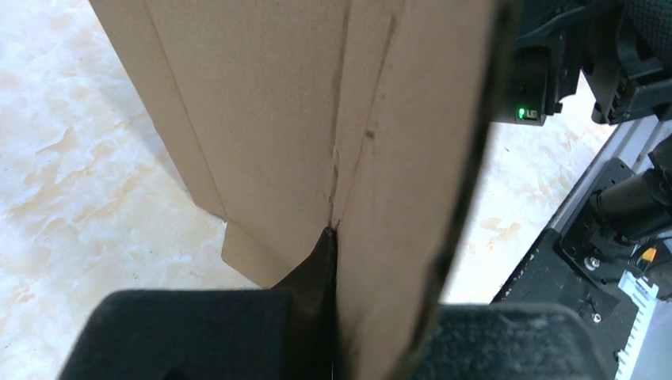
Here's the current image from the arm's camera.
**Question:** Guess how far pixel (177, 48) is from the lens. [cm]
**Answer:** 12.7 centimeters

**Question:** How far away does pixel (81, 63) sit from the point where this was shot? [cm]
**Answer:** 27.4 centimeters

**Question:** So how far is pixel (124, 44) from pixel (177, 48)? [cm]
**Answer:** 3.9 centimeters

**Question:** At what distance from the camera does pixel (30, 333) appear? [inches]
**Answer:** 7.6 inches

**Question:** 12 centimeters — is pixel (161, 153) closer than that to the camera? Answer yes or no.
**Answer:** No

